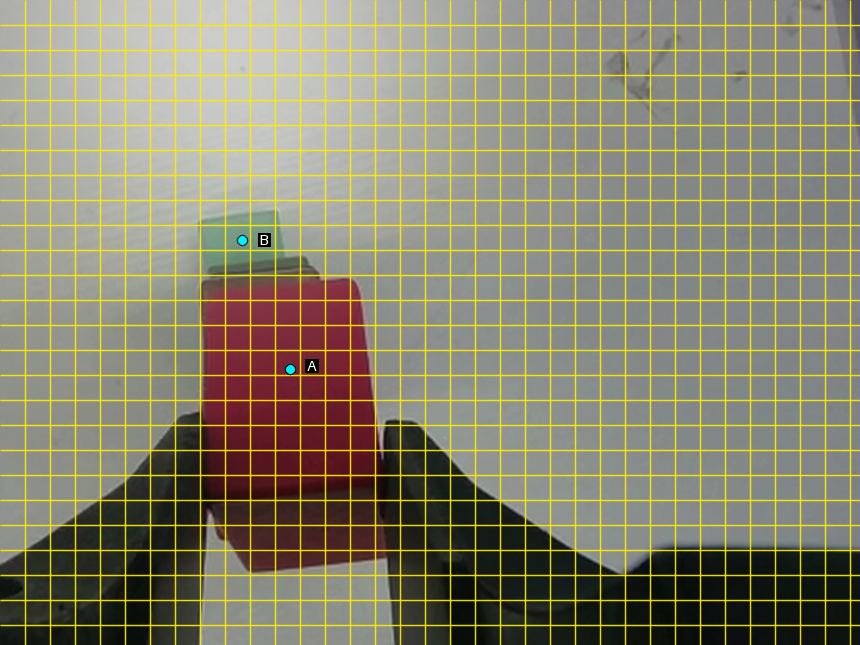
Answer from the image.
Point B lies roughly 15.9 cm from the fingertips.
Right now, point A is 1.0 cm from the gripper tips.
